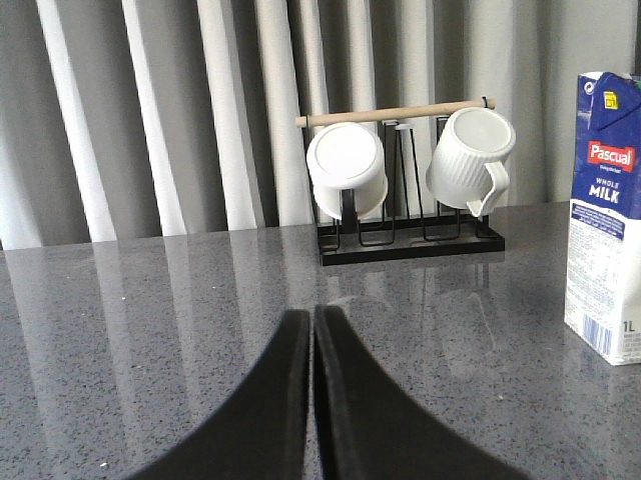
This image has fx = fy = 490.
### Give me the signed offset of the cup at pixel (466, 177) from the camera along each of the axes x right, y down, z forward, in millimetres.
(161, -45, 545)

